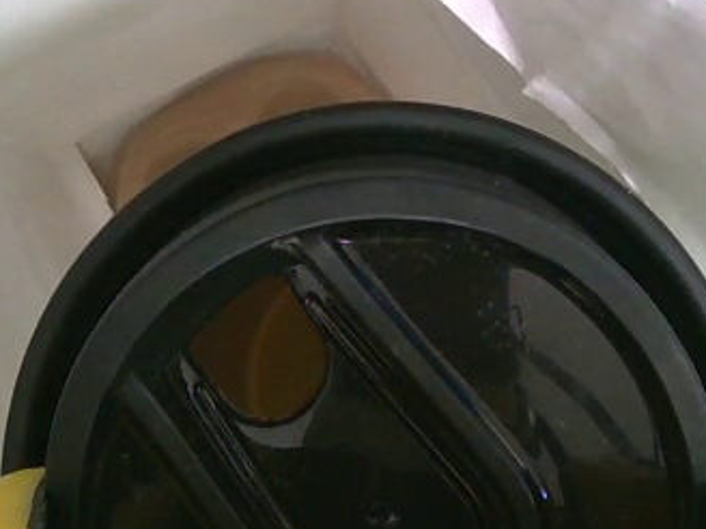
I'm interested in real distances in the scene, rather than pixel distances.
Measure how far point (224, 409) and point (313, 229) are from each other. 20 mm
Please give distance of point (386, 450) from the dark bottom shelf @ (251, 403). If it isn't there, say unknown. unknown
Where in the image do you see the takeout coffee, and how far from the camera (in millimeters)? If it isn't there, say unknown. (386, 429), 87 mm
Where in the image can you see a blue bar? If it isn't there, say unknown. unknown
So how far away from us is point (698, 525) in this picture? 85 mm
